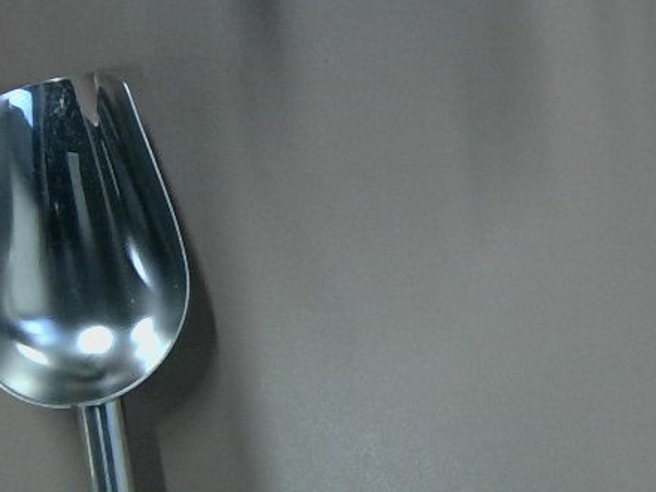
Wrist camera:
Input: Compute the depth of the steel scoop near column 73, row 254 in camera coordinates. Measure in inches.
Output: I'd estimate 12.2 inches.
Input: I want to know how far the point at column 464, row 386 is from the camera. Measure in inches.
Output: 13.3 inches from the camera.
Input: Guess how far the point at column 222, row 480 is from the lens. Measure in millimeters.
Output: About 344 millimeters.
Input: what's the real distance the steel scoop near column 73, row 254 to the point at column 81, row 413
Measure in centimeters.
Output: Roughly 6.9 centimeters.
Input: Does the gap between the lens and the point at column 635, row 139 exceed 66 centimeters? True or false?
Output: false
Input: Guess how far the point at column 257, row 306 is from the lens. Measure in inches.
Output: Maybe 13.3 inches.
